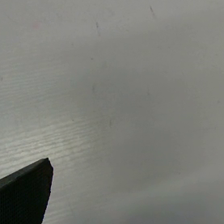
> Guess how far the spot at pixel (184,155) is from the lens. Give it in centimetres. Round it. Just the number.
32
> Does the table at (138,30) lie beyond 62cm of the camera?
no
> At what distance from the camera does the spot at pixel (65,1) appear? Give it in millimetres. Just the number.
352
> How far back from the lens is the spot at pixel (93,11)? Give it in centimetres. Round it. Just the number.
35
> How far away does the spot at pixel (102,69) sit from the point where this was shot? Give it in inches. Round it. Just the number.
13
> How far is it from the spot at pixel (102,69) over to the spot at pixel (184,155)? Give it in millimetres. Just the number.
125
